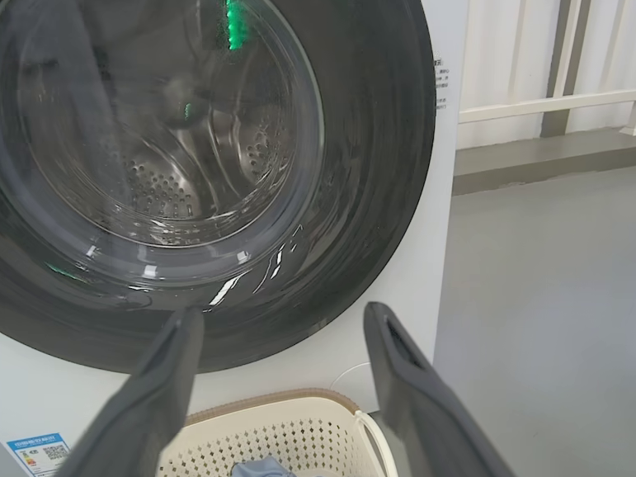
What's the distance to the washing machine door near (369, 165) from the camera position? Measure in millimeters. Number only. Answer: 385
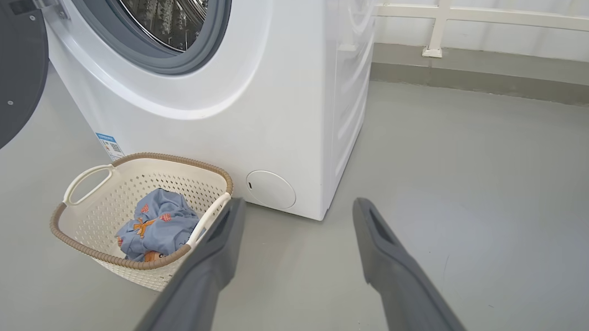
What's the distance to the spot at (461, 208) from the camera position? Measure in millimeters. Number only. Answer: 581
